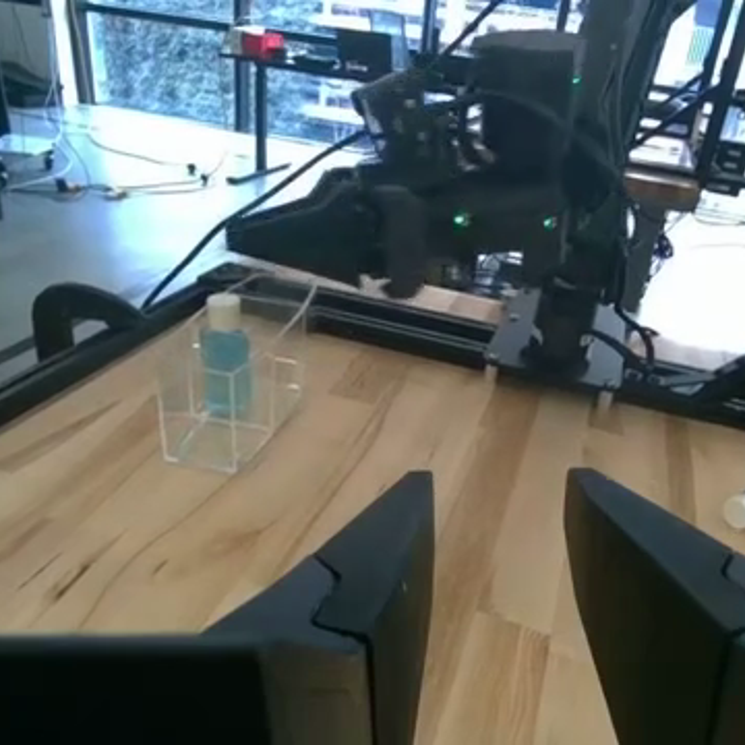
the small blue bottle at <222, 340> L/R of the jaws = left
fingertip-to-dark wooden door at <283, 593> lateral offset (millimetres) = Dark wooden door not visible.
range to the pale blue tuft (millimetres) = Pale blue tuft not found.
